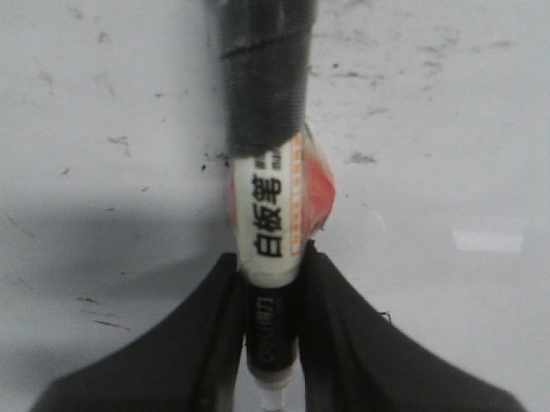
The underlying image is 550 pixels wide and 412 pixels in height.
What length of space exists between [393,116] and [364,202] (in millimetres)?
27

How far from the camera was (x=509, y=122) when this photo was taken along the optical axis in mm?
111

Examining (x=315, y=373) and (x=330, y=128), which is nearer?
(x=315, y=373)

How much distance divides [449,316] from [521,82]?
0.265 feet

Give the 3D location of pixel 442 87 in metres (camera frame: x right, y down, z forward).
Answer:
(0.042, -0.025, 0.108)

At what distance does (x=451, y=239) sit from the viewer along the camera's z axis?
0.130 metres

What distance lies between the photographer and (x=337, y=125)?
4.53 inches

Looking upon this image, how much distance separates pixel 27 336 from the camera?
170 mm

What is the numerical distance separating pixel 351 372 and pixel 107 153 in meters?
0.092

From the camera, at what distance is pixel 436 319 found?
147 millimetres

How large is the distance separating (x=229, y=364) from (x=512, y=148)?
0.299 feet

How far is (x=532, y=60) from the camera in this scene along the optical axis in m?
0.103

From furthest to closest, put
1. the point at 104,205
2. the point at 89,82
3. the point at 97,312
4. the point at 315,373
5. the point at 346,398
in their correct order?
the point at 97,312, the point at 104,205, the point at 89,82, the point at 315,373, the point at 346,398

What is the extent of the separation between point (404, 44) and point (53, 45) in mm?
89

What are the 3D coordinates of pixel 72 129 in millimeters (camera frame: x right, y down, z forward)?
(-58, -17, 122)

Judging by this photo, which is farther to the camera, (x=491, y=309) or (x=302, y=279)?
(x=491, y=309)

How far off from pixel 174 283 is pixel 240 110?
3.16 inches

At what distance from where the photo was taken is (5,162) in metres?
0.130

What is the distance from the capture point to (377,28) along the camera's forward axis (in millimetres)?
102

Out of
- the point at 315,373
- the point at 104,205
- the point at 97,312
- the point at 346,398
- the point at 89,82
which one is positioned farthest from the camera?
the point at 97,312

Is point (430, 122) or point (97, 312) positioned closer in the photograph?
point (430, 122)

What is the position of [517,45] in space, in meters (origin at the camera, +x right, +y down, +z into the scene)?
(0.058, -0.034, 0.101)

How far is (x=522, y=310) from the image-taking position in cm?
14.1
